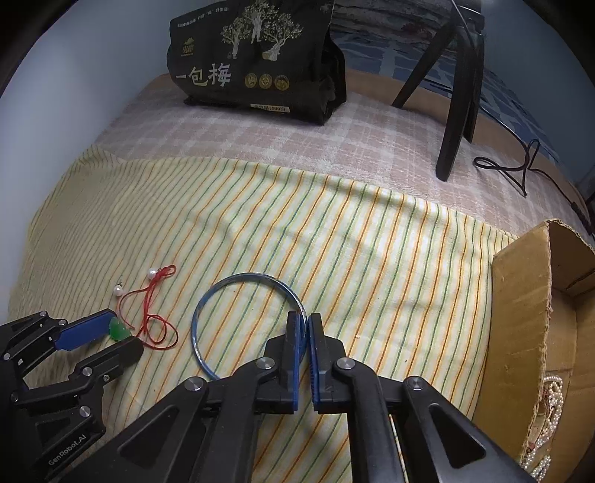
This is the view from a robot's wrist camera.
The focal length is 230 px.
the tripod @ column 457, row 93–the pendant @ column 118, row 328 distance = 33 centimeters.
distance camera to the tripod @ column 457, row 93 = 12 centimeters.
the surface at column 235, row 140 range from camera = 19 centimeters.
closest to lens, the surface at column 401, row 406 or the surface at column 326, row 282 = The surface at column 401, row 406.
